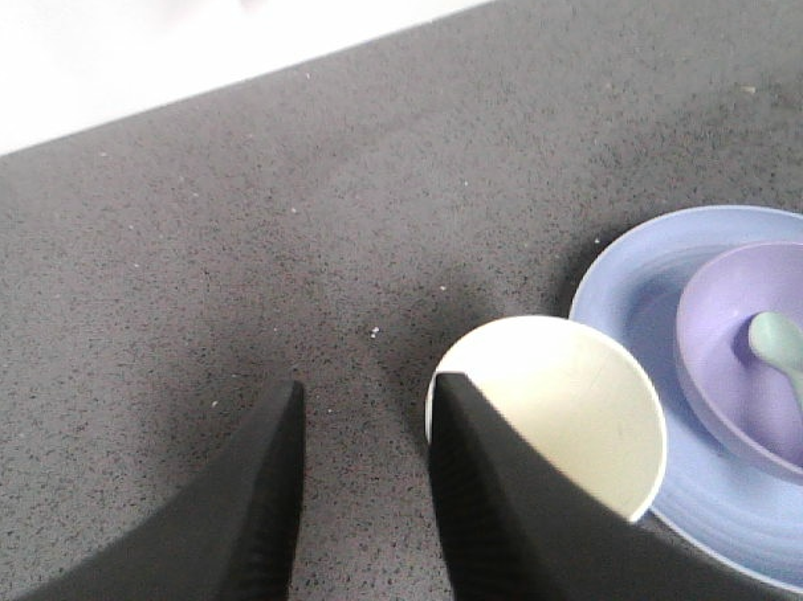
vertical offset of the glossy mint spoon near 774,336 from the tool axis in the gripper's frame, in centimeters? 11.3 cm down
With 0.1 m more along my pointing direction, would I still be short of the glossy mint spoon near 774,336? yep
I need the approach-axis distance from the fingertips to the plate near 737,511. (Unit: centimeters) 15.7 cm
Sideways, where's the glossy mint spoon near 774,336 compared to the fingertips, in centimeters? 23.9 cm right
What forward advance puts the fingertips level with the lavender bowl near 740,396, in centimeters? 21.0 cm
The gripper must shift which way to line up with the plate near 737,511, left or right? right
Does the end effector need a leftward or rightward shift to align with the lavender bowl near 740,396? right
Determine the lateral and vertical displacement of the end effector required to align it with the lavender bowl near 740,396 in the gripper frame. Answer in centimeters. 21.0 cm right, then 13.6 cm down
